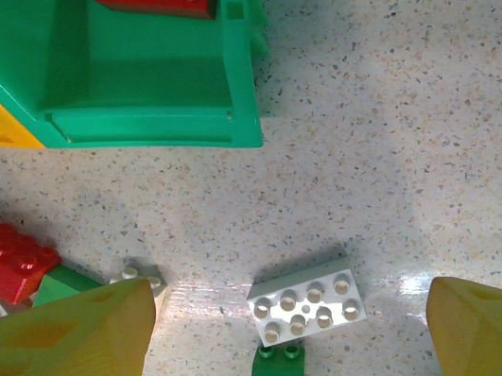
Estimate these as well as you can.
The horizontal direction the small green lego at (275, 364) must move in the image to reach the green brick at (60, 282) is left.
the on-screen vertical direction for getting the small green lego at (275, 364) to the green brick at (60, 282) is up
